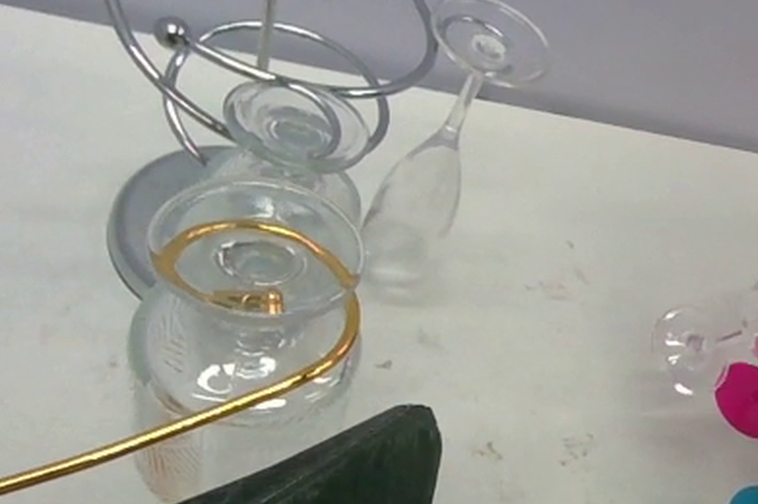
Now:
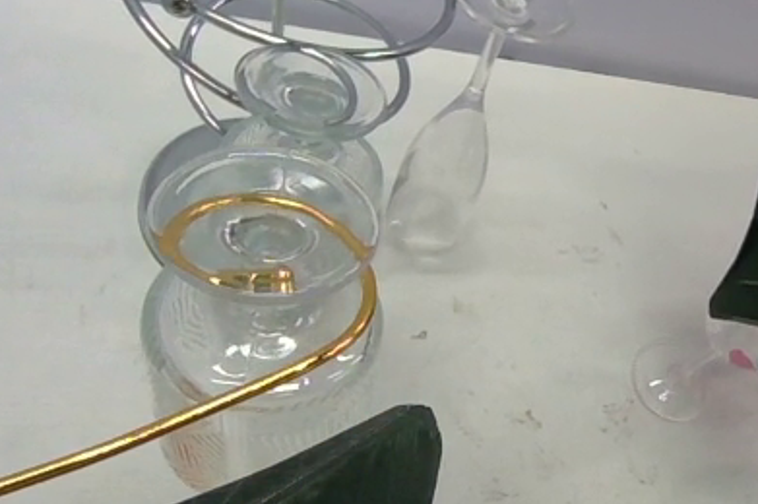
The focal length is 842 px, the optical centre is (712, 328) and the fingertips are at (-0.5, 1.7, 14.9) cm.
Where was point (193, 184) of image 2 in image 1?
[190, 209]
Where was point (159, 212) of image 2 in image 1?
[158, 234]
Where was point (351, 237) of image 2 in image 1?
[338, 265]
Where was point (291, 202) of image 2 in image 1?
[282, 230]
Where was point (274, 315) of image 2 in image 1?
[258, 335]
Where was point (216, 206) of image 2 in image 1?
[212, 230]
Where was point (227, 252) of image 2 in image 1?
[221, 274]
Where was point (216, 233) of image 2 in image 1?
[210, 256]
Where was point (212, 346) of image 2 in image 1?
[190, 364]
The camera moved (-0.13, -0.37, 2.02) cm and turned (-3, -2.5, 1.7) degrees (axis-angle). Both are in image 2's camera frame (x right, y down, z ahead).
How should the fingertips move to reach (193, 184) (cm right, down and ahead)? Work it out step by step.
Same point in image 1: (190, 209)
Lens distortion: small
Corrected for the turn = (190, 209) rotated by (3, 2.5, -1.7) degrees = (232, 182)
Disparity in x = 232 - 193 = 39 px
Pixels from centre = 232 - 712 = -480 px
Depth = (focal length * move right - pixels from centre * move ahead) / disparity = (842 * (-0.13) - (-480) * 2.02) / 39 = (-109.46 - (-969.6)) / 39 = 860.14 / 39 = 22.1 cm
Right of the camera: about -13.8 cm
Down from the camera: about -3.8 cm
Offset = (right, down, depth) - fingertips = (-13.8, -3.8, 22.1) - (-0.5, 1.7, 14.9) = (-13.3, -5.5, 7.2) cm
Is that point where the fingertips would close? no
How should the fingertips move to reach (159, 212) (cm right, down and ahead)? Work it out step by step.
Same point in image 1: (158, 234)
Lens distortion: small
Corrected for the turn = (158, 234) rotated by (3, 2.5, -1.7) degrees = (203, 208)
Disparity in x = 203 - 159 = 44 px
Pixels from centre = 203 - 712 = -509 px
Depth = (focal length * move right - pixels from centre * move ahead) / disparity = (842 * (-0.13) - (-509) * 2.02) / 44 = (-109.46 - (-1028.18)) / 44 = 918.72 / 44 = 20.9 cm
Right of the camera: about -13.9 cm
Down from the camera: about -2.9 cm
Offset = (right, down, depth) - fingertips = (-13.9, -2.9, 20.9) - (-0.5, 1.7, 14.9) = (-13.4, -4.6, 6.0) cm
Is that point where the fingertips would close? no
